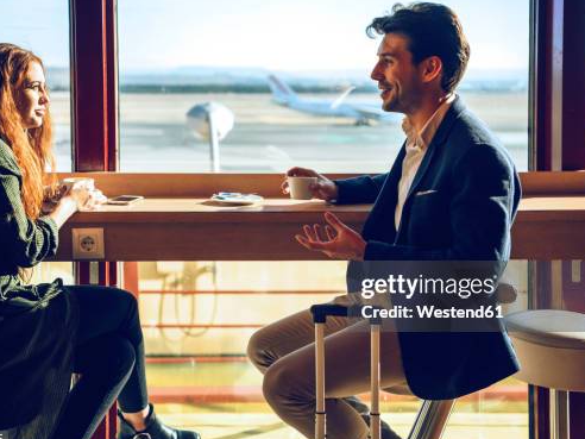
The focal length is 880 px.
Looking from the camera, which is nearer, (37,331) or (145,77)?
(37,331)

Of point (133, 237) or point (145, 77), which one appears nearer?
point (133, 237)

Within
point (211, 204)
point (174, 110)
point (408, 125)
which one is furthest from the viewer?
point (174, 110)

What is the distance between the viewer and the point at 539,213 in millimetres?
2448

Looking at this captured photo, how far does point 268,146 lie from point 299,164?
12 cm

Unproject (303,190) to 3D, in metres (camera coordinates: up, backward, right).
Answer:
(0.08, -2.59, 0.03)

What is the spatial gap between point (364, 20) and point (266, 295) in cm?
103

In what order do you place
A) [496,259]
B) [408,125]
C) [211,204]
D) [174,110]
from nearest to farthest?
[496,259]
[408,125]
[211,204]
[174,110]

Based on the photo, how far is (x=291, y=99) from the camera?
3055 mm

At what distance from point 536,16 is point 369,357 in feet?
5.11

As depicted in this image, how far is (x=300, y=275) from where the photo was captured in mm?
3228

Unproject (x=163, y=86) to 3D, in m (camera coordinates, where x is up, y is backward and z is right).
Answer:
(0.45, -3.00, -0.44)

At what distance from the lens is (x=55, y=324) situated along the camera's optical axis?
6.95 ft

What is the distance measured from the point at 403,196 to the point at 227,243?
21.5 inches

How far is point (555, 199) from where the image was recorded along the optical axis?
9.09ft

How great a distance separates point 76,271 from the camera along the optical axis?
290 centimetres

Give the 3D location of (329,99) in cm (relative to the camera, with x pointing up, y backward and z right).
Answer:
(41, -305, 13)

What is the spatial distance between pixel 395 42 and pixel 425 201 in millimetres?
424

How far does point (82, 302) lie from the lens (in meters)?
2.23

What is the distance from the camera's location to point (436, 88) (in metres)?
2.07

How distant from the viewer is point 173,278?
3.25 metres

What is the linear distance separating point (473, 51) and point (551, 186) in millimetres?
526

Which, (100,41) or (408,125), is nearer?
(408,125)
